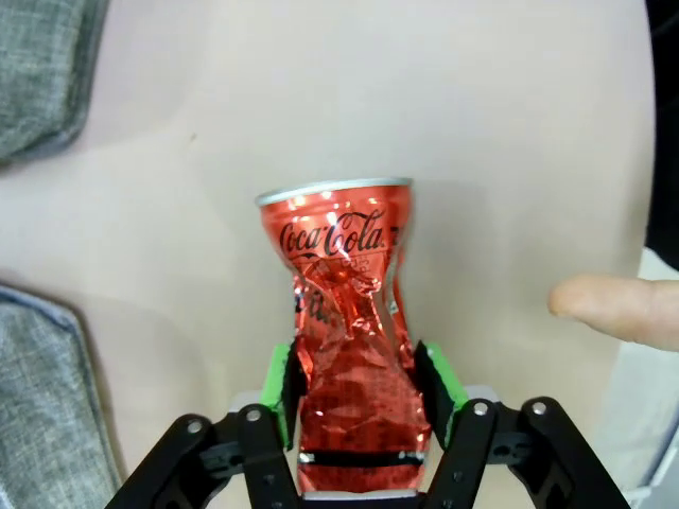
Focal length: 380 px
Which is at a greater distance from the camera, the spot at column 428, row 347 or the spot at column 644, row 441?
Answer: the spot at column 644, row 441
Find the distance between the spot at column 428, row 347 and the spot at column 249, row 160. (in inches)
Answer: 3.9 inches
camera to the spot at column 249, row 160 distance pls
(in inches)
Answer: 5.9 inches
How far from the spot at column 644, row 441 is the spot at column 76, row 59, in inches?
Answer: 68.5 inches
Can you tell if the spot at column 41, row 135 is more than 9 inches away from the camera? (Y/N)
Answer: N
